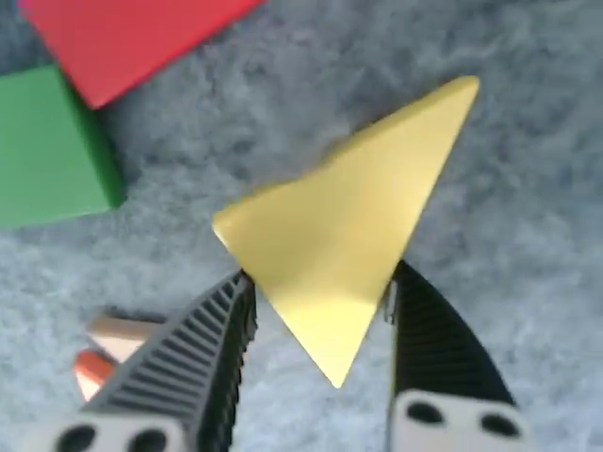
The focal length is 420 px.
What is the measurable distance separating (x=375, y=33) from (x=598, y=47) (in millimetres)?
49

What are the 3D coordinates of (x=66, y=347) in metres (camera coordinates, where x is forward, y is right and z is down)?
(0.143, -0.078, 0.040)

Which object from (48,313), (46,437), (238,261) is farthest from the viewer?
(48,313)

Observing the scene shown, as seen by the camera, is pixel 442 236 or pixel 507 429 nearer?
pixel 507 429

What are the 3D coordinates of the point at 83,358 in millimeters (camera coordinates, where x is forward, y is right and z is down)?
(137, -70, 42)

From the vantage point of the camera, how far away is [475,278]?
4.70 inches

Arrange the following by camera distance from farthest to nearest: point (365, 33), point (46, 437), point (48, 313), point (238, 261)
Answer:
point (48, 313) > point (238, 261) > point (365, 33) > point (46, 437)

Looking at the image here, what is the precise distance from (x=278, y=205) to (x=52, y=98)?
0.06 m

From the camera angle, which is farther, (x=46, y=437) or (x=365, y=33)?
(x=365, y=33)

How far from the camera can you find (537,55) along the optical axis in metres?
0.09

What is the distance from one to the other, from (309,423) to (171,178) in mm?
97

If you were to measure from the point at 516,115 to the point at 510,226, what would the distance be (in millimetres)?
29

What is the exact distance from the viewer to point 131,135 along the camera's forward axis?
0.11 metres

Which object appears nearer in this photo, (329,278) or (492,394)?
(492,394)

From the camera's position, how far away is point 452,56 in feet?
0.31

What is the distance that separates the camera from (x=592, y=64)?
0.309ft

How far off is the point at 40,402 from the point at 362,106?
0.15 m

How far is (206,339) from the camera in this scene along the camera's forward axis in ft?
0.31

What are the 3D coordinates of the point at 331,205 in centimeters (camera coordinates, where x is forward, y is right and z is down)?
(10.8, 0.8, -0.5)

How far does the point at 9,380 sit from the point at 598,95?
7.85 inches

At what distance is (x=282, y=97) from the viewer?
0.10 meters

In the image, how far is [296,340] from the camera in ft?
0.44

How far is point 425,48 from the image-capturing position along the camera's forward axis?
0.312 feet
